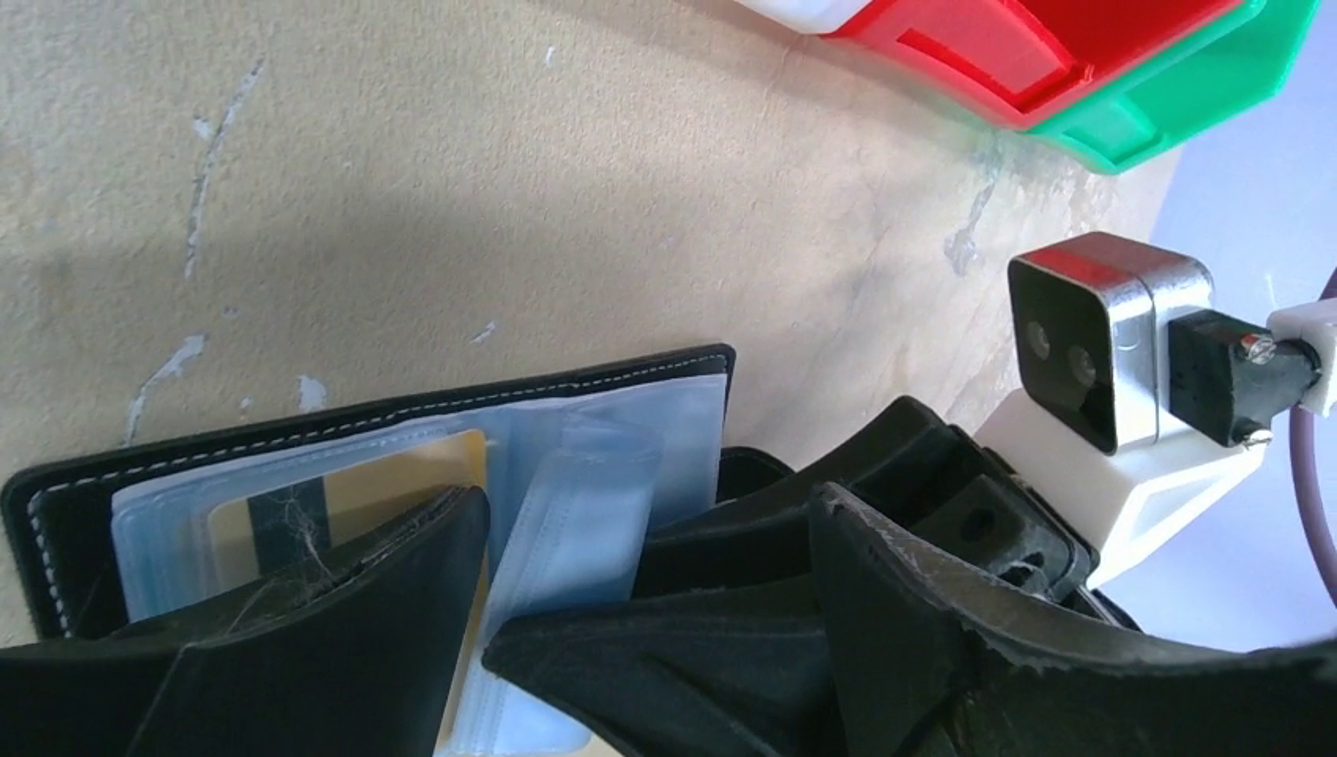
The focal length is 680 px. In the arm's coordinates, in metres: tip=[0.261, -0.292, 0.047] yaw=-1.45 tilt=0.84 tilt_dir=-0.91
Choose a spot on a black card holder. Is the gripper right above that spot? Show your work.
Black card holder: pixel (57, 495)
Going straight down, the gripper lands at: (597, 470)
Gap right in the image ≈ -0.090 m
Gap up in the image ≈ 0.026 m (measured parallel to the ground, though from here the point appears below the landing spot)
Image right, in the arm's axes = (cos(yaw), sin(yaw)) = (cos(-1.45), sin(-1.45)) = (0.121, -0.993)
Image up, in the arm's axes = (-sin(yaw), cos(yaw)) = (0.993, 0.121)
Move = gap right × image right + gap up × image up = -0.090 × (0.121, -0.993) + 0.026 × (0.993, 0.121) = (0.015, 0.093) m
Goal = tip + move = (0.261, -0.292) + (0.015, 0.093) = (0.276, -0.199) m
Distance to move = √(0.015² + 0.093²) = 0.094 m
Lined up (within 0.02 m)? 0.094 ≥ 0.02, so no
